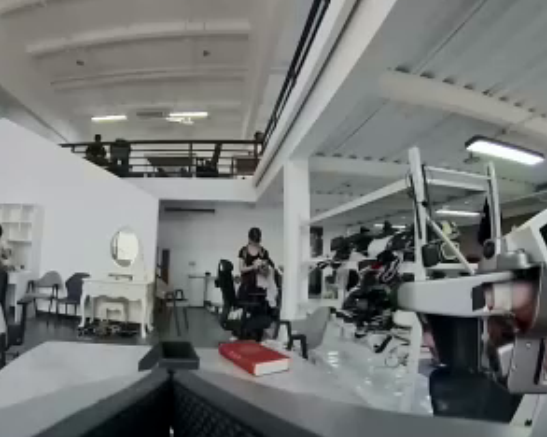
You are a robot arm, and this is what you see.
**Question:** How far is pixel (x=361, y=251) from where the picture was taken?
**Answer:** 85.9 in

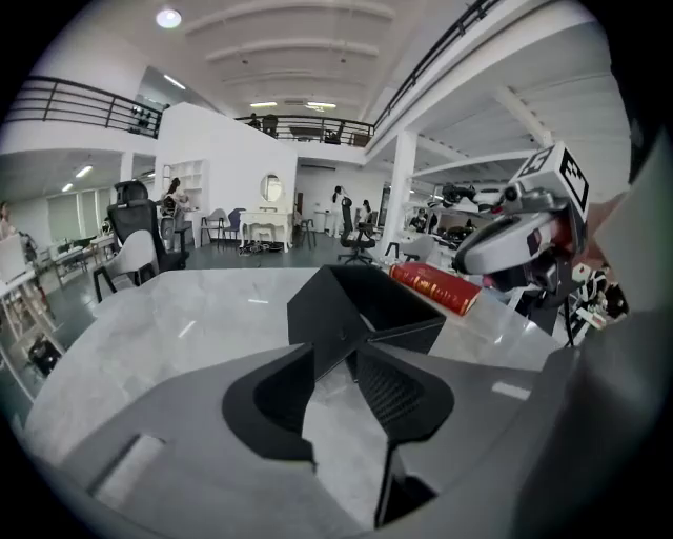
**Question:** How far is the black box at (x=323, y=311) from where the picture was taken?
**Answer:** 9.4 in

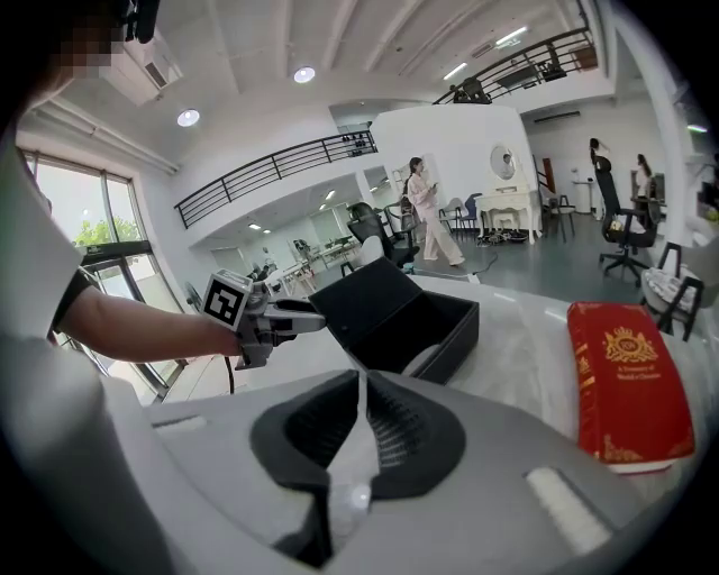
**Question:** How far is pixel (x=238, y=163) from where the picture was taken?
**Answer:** 136.4 in

